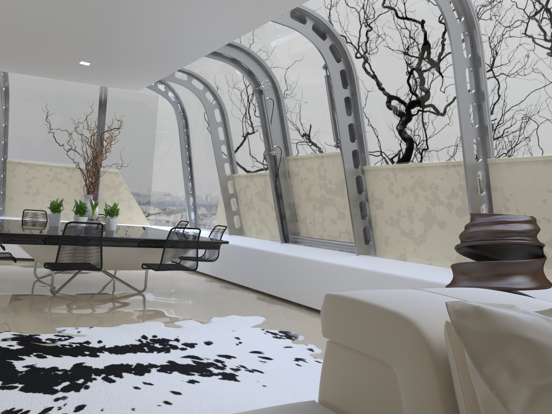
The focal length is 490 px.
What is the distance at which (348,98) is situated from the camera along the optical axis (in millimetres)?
5585

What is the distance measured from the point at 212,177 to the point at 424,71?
16.5 ft

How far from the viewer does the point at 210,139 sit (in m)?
8.70

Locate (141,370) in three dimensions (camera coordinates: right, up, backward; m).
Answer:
(-0.89, -1.09, -3.27)

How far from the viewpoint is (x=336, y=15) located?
504cm

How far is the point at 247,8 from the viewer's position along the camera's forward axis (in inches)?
170

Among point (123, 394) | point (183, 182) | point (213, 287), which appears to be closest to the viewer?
point (123, 394)

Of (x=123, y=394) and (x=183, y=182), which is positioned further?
(x=183, y=182)

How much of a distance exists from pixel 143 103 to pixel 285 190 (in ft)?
12.2

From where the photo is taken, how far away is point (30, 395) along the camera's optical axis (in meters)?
2.72

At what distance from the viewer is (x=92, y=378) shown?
3.06 meters

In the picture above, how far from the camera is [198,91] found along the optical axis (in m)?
7.80

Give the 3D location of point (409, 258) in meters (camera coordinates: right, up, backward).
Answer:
(1.43, -0.55, -5.31)

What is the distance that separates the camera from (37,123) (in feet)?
28.2

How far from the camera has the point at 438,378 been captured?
135cm

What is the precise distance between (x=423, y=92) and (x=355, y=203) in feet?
4.71

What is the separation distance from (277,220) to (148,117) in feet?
12.3

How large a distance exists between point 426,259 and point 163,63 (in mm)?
3933

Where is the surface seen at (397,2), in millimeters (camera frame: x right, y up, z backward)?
(1108, 1871, -4516)

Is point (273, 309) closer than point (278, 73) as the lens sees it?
Yes

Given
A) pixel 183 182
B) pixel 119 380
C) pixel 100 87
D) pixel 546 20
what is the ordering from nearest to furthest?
1. pixel 119 380
2. pixel 546 20
3. pixel 100 87
4. pixel 183 182

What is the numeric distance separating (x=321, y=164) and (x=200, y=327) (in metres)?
2.62

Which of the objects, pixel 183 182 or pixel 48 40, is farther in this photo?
pixel 183 182
